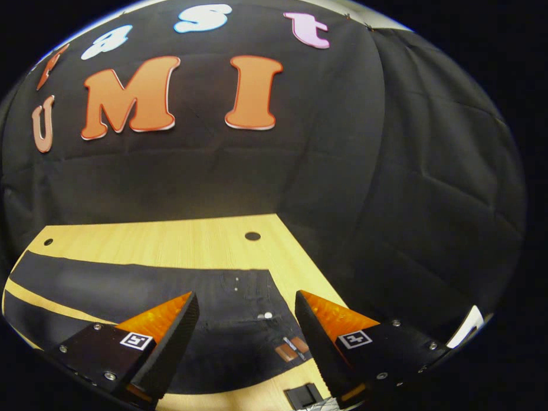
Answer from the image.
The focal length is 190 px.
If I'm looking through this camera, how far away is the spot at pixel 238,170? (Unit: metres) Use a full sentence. The z-distance from the camera to the spot at pixel 238,170 is 0.590 m.
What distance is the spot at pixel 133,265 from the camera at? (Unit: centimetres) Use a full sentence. From the lens, the spot at pixel 133,265 is about 40.2 cm away.
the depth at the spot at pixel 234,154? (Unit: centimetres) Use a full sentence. From the viewpoint of this photo, the spot at pixel 234,154 is 55.5 cm away.
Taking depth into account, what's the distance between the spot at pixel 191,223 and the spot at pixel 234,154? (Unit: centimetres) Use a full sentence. Going straight from the spot at pixel 191,223 to the spot at pixel 234,154 covers 35.5 cm.
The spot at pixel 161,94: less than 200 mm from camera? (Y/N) N
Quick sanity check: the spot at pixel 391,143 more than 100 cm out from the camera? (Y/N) N
